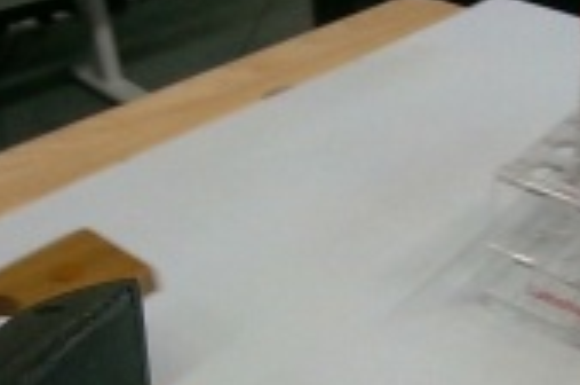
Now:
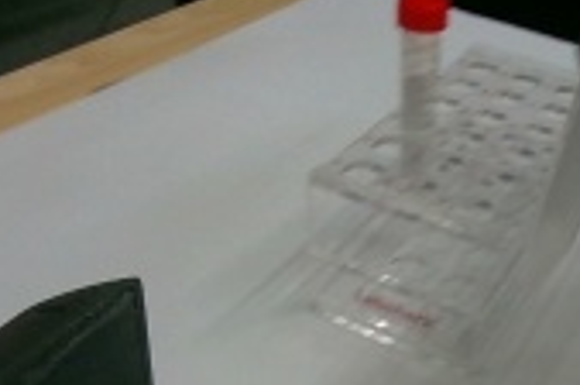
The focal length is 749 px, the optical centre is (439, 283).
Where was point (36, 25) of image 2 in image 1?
[183, 39]
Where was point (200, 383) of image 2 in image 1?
[382, 362]
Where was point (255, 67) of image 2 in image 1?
[416, 75]
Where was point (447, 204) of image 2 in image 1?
out of view
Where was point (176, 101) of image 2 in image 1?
[346, 105]
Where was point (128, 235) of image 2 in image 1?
[309, 225]
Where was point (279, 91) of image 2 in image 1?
[440, 98]
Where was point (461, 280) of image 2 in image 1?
out of view
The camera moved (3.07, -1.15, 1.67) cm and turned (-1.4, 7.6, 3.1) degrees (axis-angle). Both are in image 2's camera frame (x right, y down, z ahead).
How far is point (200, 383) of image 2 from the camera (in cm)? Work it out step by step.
Same point in image 1: (382, 362)
Lens distortion: small
Without the rotation = (382, 362) rotated by (1.4, -7.6, -3.1) degrees = (285, 351)
Disparity in x = 285 - 200 = 85 px
Pixels from centre = 285 - 439 = -154 px
Depth = (focal length * move right - pixels from centre * move ahead) / disparity = (749 * 3.07 - (-154) * 1.67) / 85 = (2299.43 - (-257.18)) / 85 = 2556.61 / 85 = 30.1 cm
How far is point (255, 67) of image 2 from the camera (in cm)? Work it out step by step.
Same point in image 1: (416, 75)
Lens distortion: small
Without the rotation = (416, 75) rotated by (1.4, -7.6, -3.1) degrees = (303, 56)
Disparity in x = 303 - 255 = 48 px
Pixels from centre = 303 - 439 = -136 px
Depth = (focal length * move right - pixels from centre * move ahead) / disparity = (749 * 3.07 - (-136) * 1.67) / 48 = (2299.43 - (-227.12)) / 48 = 2526.55 / 48 = 52.6 cm
